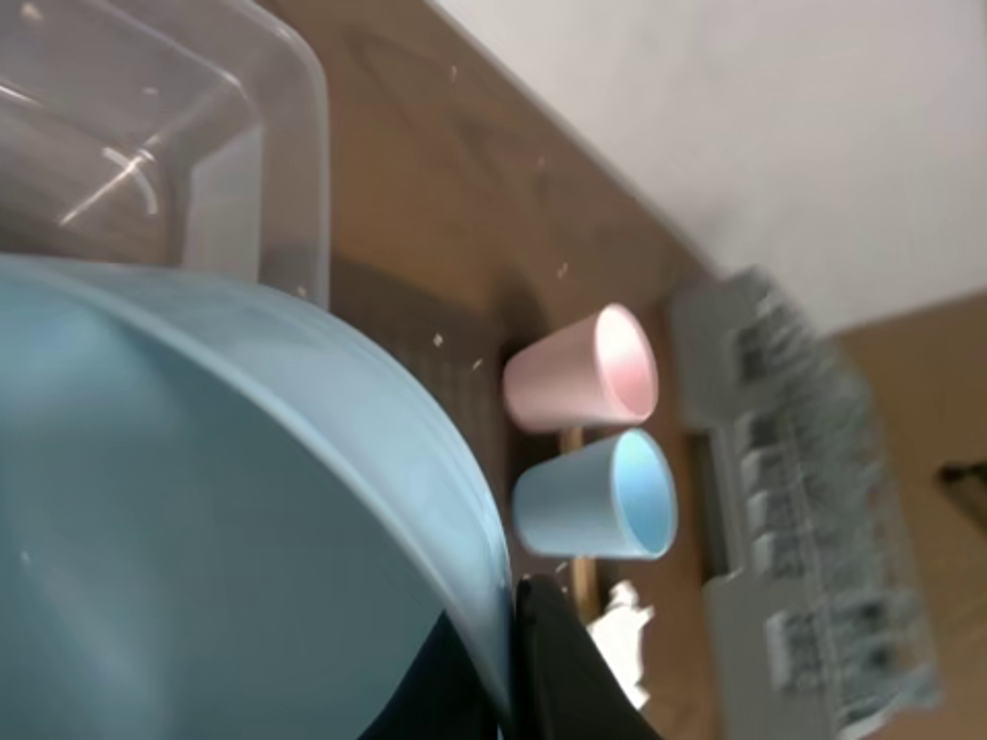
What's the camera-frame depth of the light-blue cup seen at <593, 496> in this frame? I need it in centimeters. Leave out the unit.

38.5

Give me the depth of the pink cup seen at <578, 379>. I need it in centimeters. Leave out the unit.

41.0

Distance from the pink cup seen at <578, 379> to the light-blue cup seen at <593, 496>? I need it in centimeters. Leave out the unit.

7.2

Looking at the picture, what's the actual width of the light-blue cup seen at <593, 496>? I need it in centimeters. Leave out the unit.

6.6

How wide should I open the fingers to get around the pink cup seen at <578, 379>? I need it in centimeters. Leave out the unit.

6.6

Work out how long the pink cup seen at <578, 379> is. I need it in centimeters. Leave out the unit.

10.5

